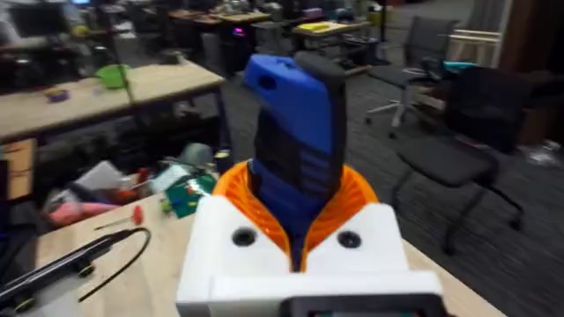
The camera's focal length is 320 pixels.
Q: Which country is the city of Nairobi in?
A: Kenya
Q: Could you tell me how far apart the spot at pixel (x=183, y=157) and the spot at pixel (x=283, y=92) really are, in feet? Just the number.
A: 4.0
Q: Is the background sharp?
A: No, the background looks soft and somewhat blurry.
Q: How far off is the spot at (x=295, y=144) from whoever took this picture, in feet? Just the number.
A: 0.5
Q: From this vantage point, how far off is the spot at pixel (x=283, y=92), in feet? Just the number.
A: 0.5
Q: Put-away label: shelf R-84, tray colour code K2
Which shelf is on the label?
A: Shelf R-84
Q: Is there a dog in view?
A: No, there is no dog in view.
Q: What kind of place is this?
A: It looks like a cluttered workshop or office with tables and chairs.
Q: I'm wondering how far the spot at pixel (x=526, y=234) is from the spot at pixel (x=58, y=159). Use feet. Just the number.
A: 10.3
